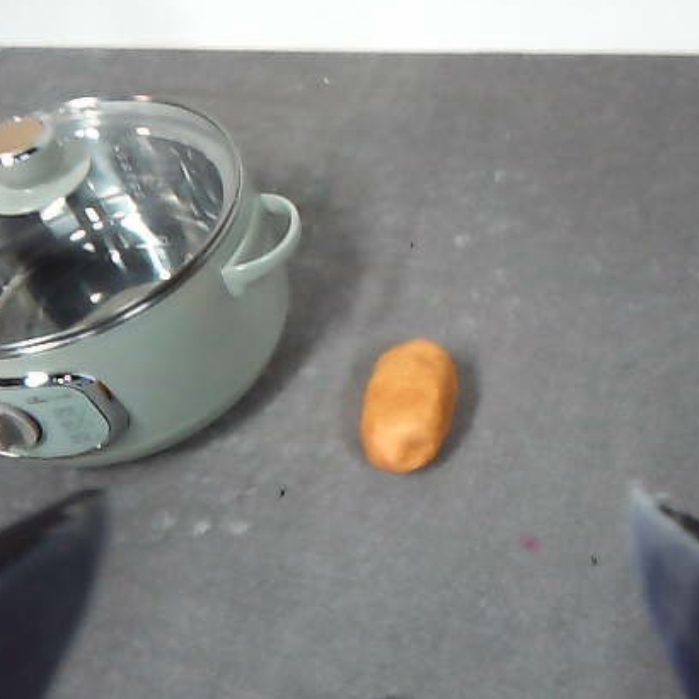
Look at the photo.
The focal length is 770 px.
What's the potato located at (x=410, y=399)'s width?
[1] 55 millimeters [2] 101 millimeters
1
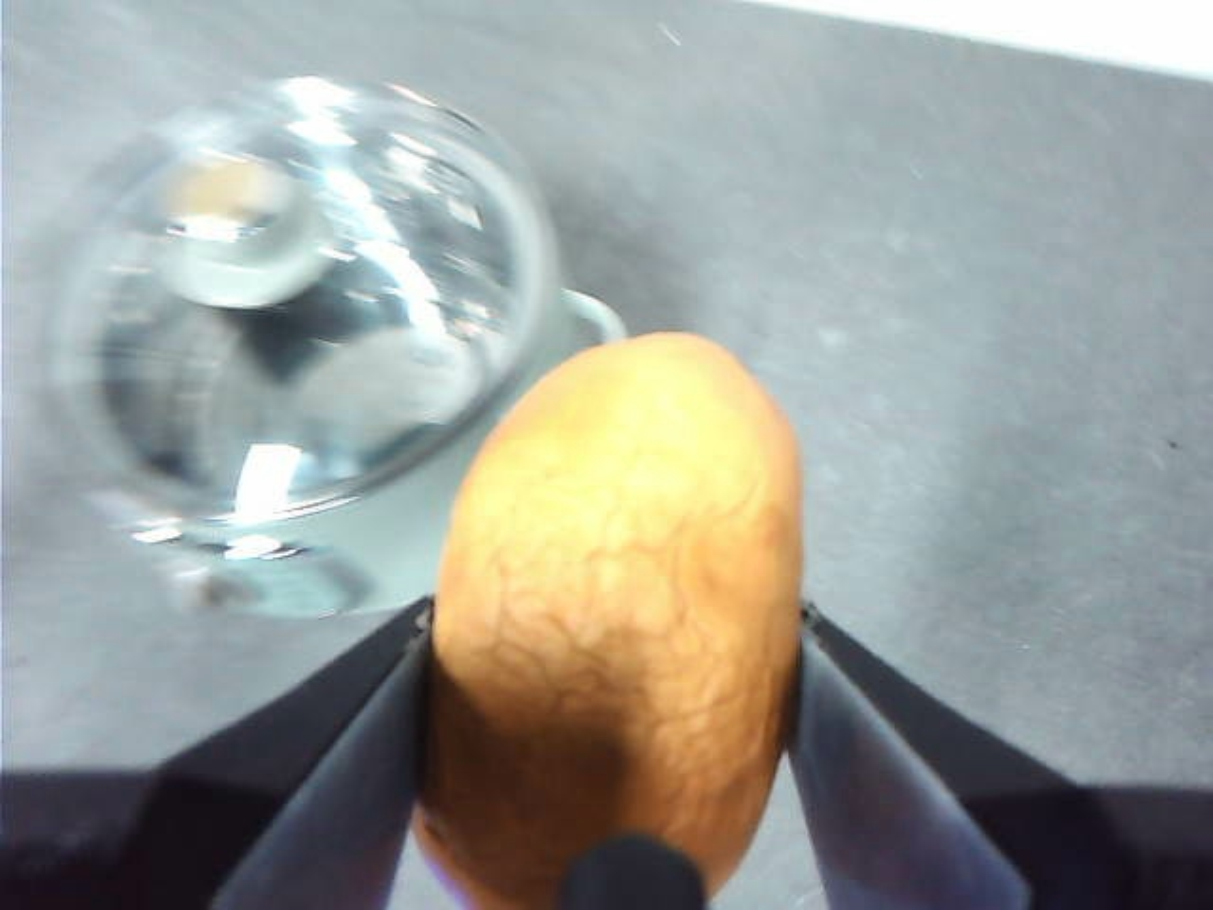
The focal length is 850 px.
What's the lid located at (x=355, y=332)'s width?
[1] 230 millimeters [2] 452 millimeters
1
